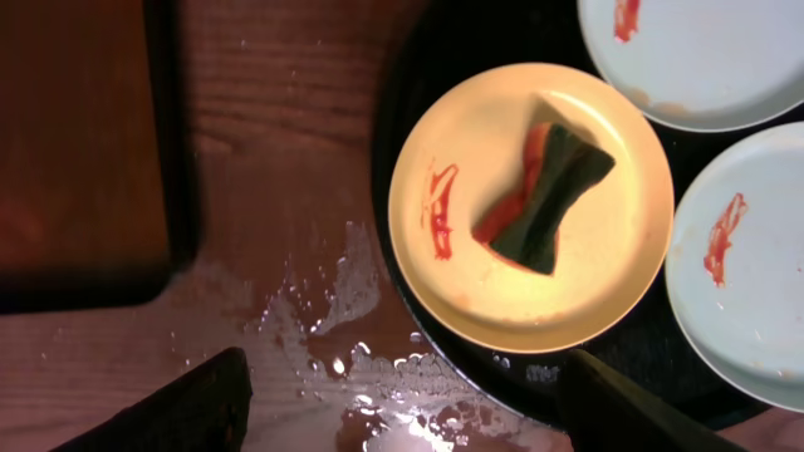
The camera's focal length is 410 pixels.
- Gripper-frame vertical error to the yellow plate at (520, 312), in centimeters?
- Shift 10.5 cm down.
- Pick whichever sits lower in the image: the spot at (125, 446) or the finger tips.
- In the image, the spot at (125, 446) appears lower than the finger tips.
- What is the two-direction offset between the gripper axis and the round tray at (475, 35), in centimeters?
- It's 4.7 cm right and 6.7 cm up.
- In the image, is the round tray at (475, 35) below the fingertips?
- No.
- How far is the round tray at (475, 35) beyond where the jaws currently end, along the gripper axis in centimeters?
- Close to 22.7 cm.
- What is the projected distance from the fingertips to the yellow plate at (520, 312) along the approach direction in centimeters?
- Looks like 15.7 cm.
